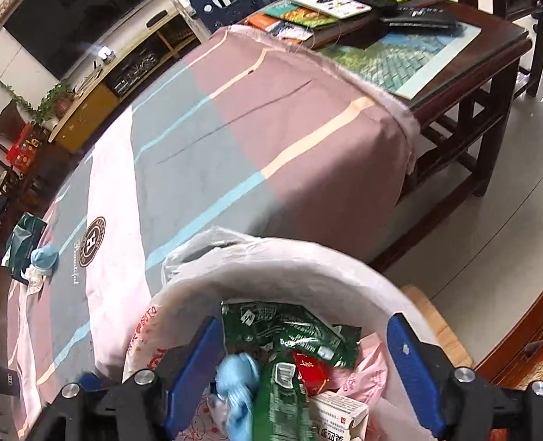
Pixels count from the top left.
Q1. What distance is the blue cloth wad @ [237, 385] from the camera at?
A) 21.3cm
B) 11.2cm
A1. A) 21.3cm

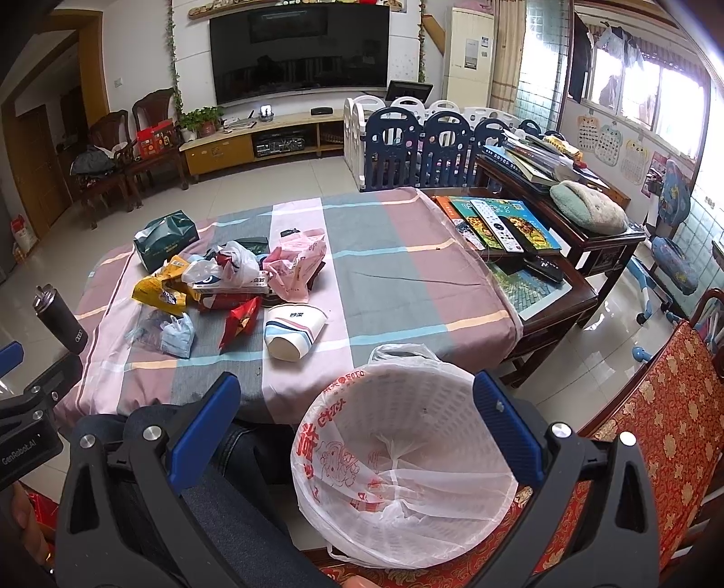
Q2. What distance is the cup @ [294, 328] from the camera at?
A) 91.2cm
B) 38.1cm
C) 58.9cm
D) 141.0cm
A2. B) 38.1cm

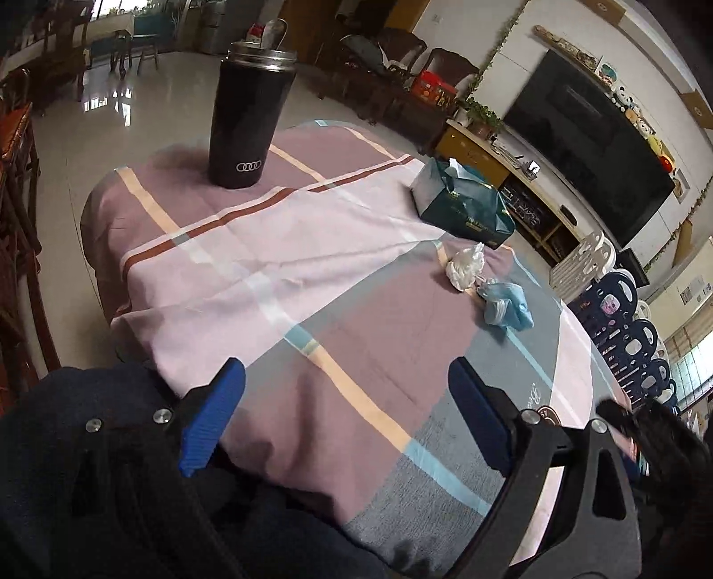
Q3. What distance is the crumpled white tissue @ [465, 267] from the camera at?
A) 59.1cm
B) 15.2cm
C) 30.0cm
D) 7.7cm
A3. C) 30.0cm

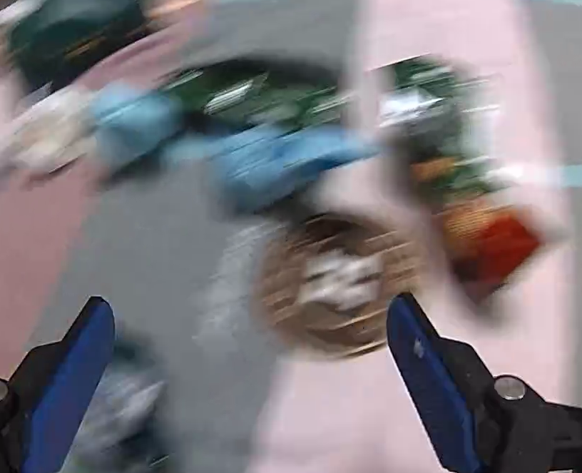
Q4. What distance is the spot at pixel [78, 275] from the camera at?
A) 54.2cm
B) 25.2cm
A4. B) 25.2cm

